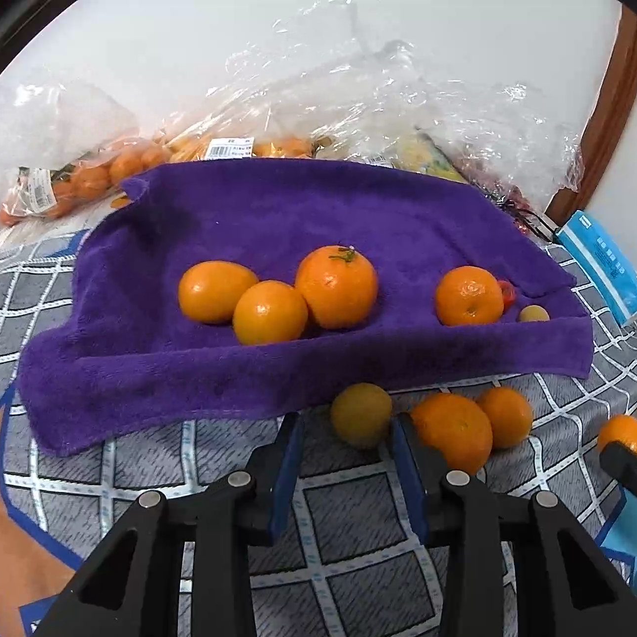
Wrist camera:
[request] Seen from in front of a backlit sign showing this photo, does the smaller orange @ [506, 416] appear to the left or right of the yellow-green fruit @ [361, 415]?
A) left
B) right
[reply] B
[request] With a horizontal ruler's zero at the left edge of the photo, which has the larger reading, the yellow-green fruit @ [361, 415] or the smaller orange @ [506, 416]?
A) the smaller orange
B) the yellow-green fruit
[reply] A
